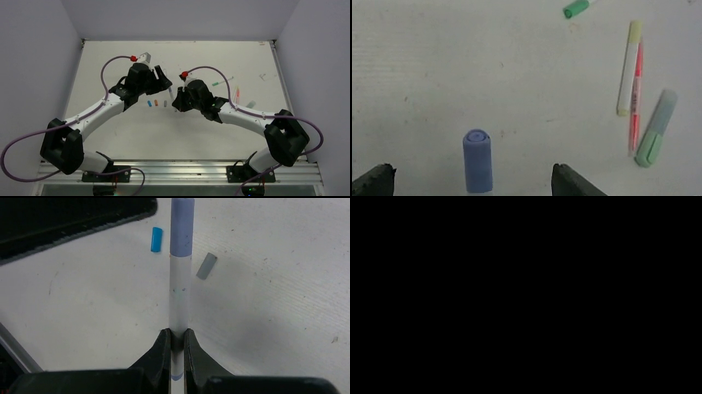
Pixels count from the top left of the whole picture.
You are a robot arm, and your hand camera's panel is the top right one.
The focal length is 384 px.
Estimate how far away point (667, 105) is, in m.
0.52
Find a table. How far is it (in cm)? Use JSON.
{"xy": [474, 47], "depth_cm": 34.2}
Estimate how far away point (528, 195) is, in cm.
37.8
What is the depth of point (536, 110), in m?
0.39
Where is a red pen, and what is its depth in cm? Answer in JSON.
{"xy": [636, 107], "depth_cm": 48.2}
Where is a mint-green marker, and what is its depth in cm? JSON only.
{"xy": [656, 127], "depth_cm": 50.0}
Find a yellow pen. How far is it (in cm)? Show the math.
Position in the image: (628, 67)
Endpoints: (621, 116), (636, 21)
Span in the image = sqrt((636 - 621)**2 + (116 - 21)**2) = 96 px
True span ~ 12.4 cm
Depth = focal length * true span / span in the image = 384 * 12.4 / 96 = 49.6 cm
